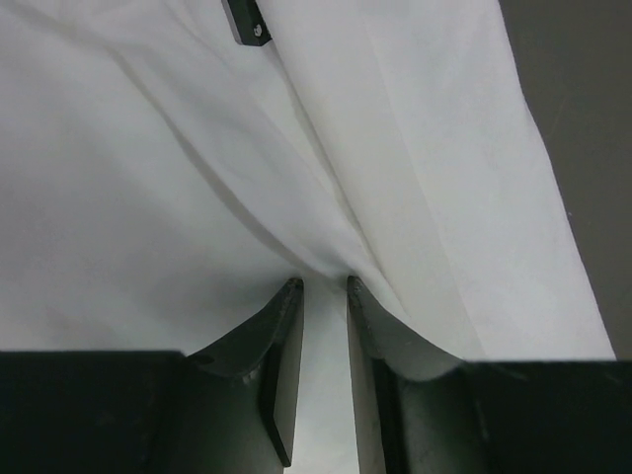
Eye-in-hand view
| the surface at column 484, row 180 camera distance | 6.5 inches |
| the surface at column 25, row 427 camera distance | 1.2 inches |
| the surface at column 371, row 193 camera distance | 5.7 inches |
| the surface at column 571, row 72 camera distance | 6.7 inches |
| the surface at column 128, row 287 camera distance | 5.0 inches |
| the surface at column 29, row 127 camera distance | 4.2 inches |
